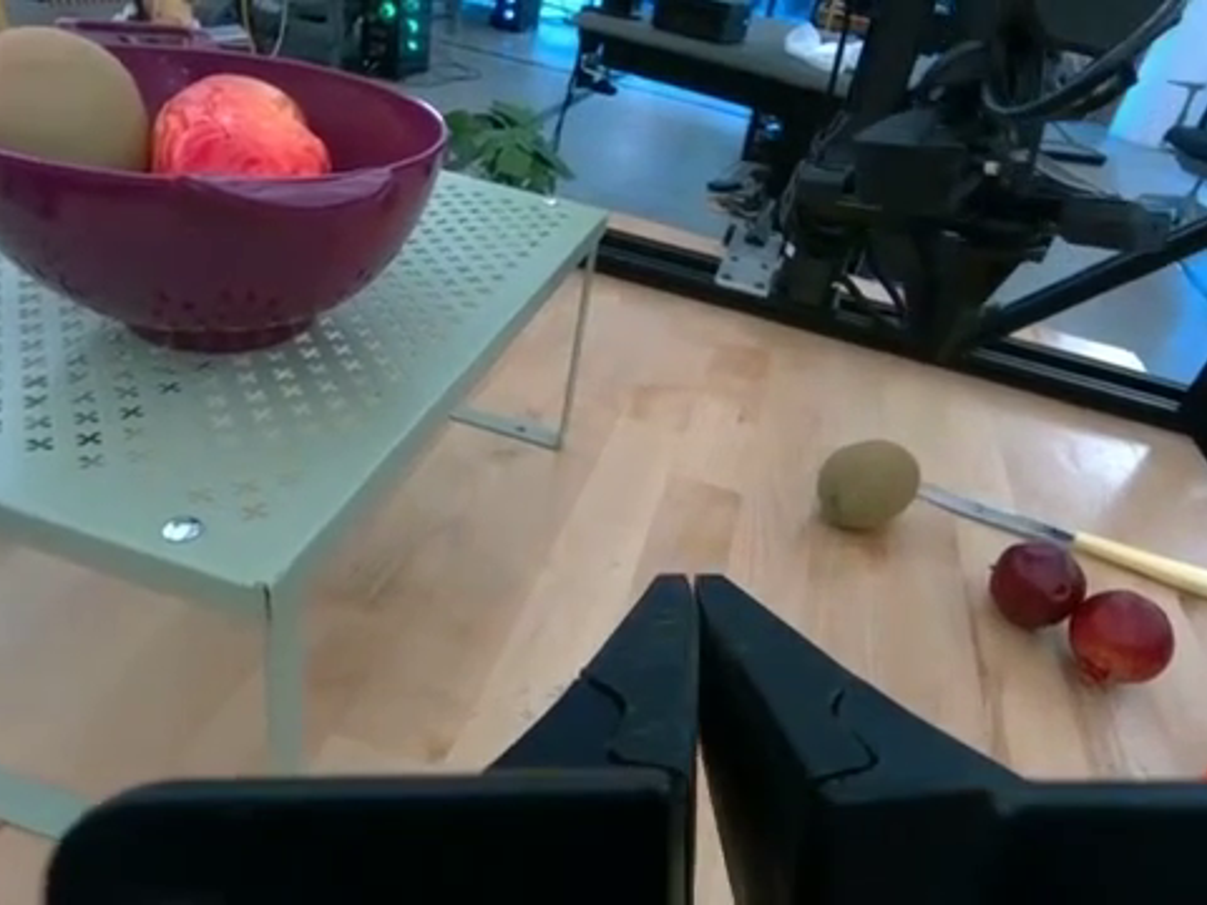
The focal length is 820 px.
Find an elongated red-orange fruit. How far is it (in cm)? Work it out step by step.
Pixel: (240, 126)
Opposite edges: (152, 126), (308, 126)
Apparent size = 308 - 152 = 156 px
True size: about 4.4 cm
Depth = focal length * true size / apparent size = 820 * 4.4 / 156 = 23.1 cm
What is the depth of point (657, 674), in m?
0.075
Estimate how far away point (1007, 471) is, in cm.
60.8
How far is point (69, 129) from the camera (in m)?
0.225
